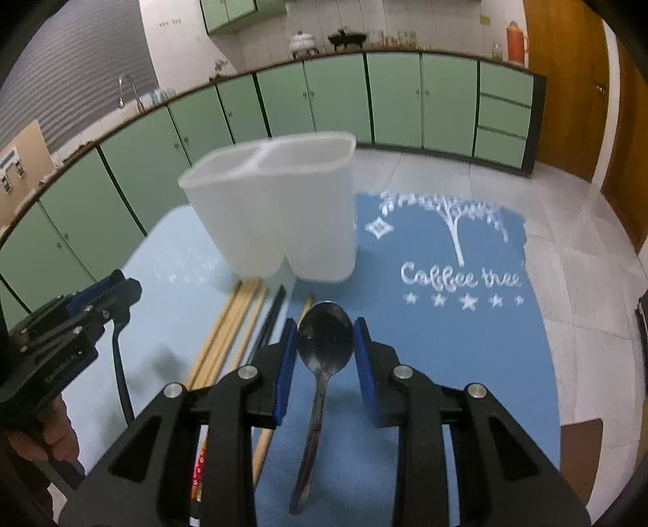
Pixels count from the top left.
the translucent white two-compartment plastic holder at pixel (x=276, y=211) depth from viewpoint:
18.7cm
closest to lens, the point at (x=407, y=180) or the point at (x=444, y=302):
the point at (x=444, y=302)
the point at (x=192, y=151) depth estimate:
129.9cm
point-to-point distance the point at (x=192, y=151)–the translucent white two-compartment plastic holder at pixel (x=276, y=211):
153.5cm
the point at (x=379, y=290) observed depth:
22.4cm
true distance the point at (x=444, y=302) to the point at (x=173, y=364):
26.3cm
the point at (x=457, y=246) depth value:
24.4cm
